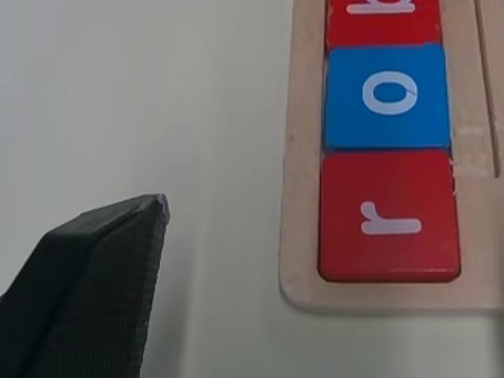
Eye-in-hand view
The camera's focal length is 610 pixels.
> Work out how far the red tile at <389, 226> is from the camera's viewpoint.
Roughly 13.8 centimeters
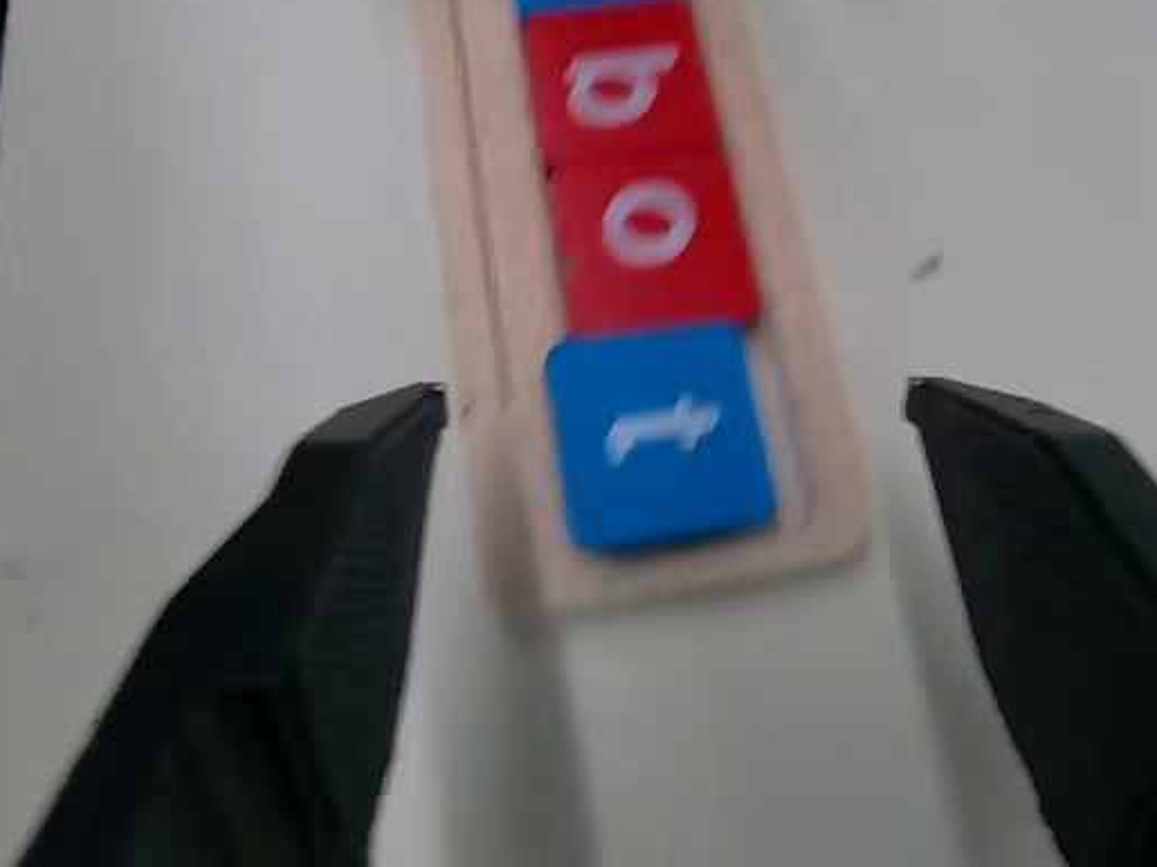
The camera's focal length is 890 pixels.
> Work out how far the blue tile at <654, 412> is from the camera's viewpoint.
Roughly 13.5 centimeters
